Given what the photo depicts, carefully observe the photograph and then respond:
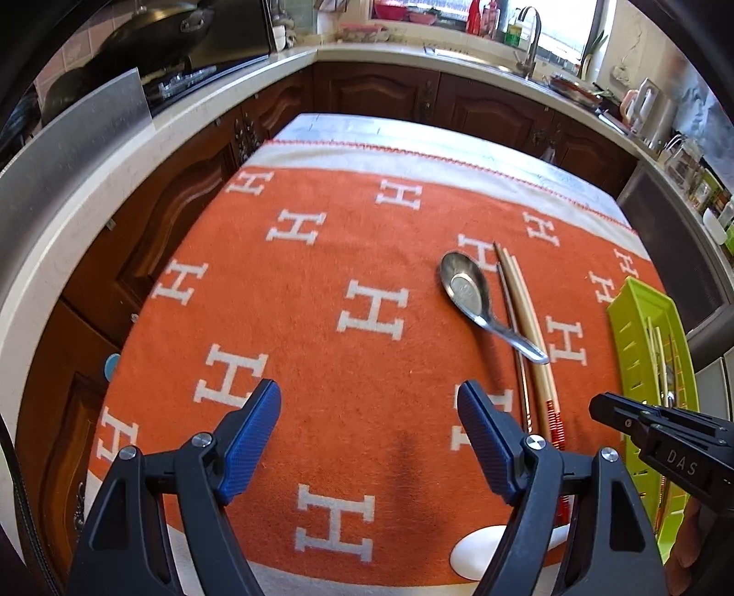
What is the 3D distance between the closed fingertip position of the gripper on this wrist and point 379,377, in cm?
5.1

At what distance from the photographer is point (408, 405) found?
17.2 cm

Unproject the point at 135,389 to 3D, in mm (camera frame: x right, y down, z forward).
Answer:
(-176, 60, 157)

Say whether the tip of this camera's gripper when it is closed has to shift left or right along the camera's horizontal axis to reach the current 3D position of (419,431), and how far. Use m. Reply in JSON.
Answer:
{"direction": "right", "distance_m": 0.034}

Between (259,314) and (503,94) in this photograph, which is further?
(503,94)

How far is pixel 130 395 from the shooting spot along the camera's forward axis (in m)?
0.154

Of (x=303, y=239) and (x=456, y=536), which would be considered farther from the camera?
(x=303, y=239)

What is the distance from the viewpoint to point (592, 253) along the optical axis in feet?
0.885

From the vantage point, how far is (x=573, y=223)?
0.973 feet

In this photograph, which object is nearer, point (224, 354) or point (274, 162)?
point (224, 354)

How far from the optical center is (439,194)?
29.0 centimetres

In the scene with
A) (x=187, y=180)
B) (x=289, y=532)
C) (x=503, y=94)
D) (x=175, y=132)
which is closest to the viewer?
(x=289, y=532)

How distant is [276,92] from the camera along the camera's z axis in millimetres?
446

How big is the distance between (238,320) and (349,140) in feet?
1.022

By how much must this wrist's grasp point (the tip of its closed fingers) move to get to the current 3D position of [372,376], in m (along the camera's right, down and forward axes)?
(0.005, 0.008, 0.050)

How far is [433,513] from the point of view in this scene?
5.32 inches

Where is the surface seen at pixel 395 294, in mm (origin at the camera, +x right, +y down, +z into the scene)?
(23, -13, 215)

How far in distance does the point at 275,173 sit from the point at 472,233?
23.3 centimetres

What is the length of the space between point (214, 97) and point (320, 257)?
12.00 inches

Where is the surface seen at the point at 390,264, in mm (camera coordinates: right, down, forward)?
(21, -39, 230)

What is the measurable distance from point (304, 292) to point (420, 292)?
0.293ft

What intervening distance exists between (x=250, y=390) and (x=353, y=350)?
0.075 meters

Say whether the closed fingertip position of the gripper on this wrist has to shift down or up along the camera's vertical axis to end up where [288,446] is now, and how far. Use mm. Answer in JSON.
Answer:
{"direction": "down", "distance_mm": 47}

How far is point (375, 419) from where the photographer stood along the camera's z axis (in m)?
0.166

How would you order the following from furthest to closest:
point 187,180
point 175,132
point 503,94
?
1. point 503,94
2. point 187,180
3. point 175,132

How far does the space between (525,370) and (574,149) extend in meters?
0.892

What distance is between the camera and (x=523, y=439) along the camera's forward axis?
72 mm
